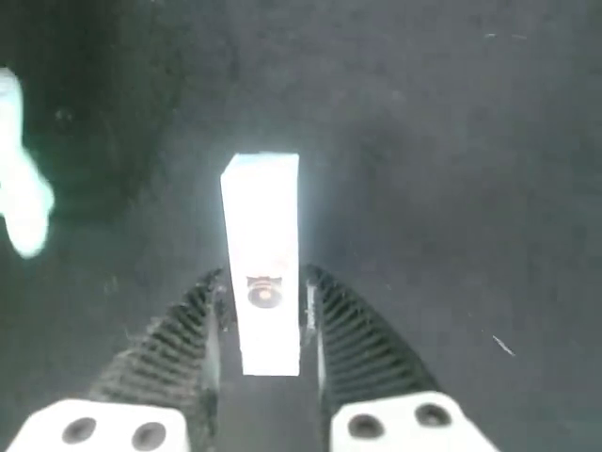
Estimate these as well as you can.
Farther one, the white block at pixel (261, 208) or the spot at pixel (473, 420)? The spot at pixel (473, 420).
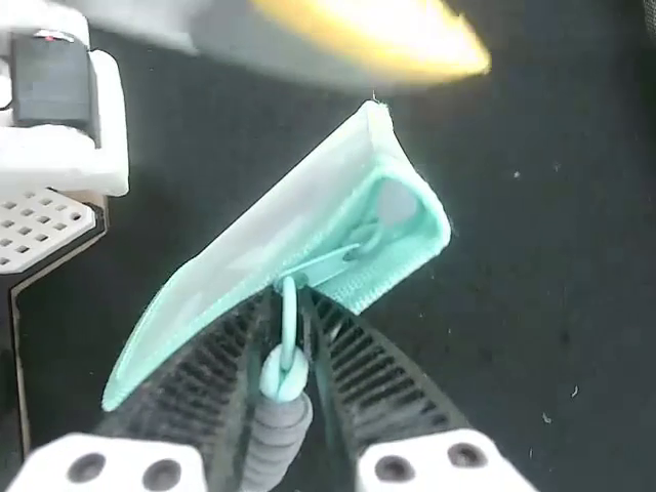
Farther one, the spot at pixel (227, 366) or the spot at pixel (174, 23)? The spot at pixel (174, 23).
